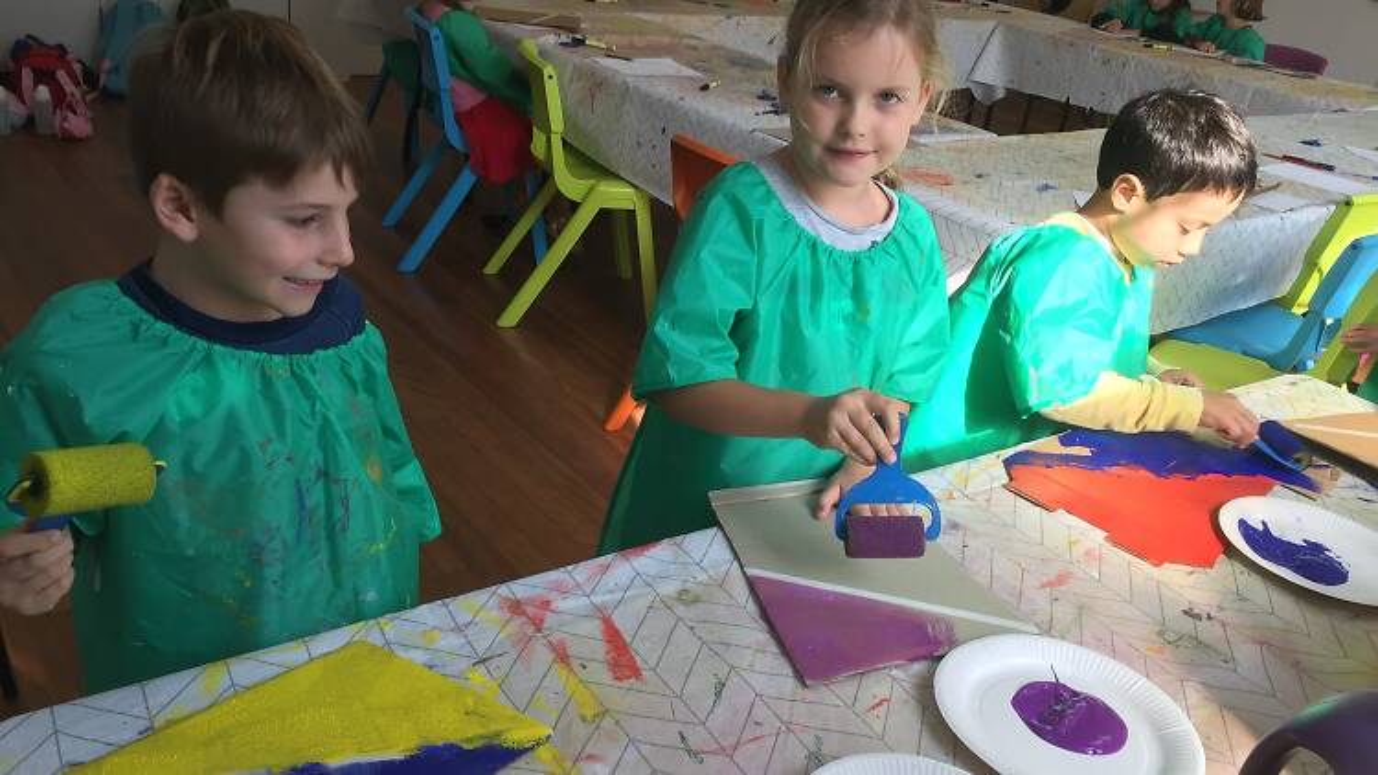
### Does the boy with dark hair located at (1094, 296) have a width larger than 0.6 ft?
Yes

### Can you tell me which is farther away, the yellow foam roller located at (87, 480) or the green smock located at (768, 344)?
The green smock

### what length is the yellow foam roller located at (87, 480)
About 0.3 ft

